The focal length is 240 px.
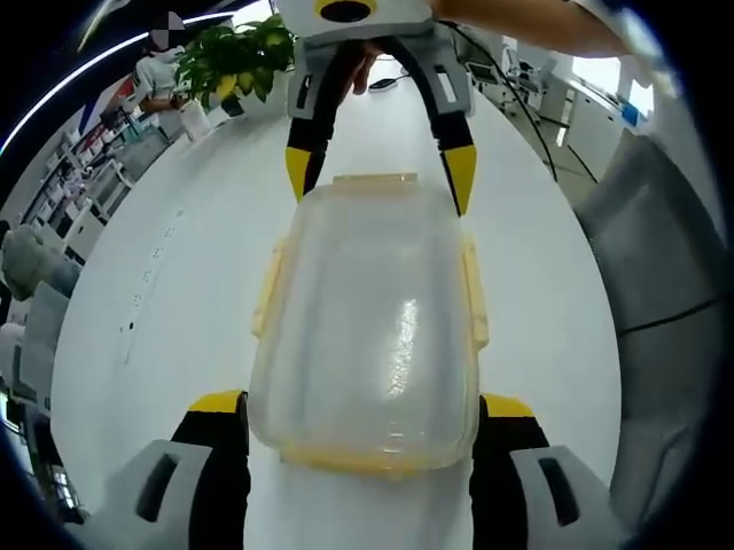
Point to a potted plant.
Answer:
(235, 63)

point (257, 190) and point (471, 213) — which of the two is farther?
point (257, 190)

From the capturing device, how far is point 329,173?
0.967 feet

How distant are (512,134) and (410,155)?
0.23 metres

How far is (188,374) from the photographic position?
18.1 cm

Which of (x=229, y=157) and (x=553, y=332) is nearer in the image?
(x=553, y=332)

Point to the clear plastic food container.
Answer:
(373, 327)

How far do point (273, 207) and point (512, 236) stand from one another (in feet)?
0.90

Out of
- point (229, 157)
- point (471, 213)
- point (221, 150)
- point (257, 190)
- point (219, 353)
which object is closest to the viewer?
point (219, 353)

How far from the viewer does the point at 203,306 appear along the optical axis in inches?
8.55

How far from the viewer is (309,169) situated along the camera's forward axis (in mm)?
154

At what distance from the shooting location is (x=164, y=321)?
0.707 ft

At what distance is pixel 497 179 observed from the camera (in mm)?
255

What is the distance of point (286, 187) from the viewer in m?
0.29

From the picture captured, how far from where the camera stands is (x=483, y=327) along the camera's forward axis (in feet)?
0.47

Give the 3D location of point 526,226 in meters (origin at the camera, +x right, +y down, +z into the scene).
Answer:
(0.178, -0.062, 0.213)

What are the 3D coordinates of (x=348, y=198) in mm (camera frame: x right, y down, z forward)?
(-14, -81, 223)

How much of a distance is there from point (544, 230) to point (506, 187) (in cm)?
7.6

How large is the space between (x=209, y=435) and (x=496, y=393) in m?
0.18
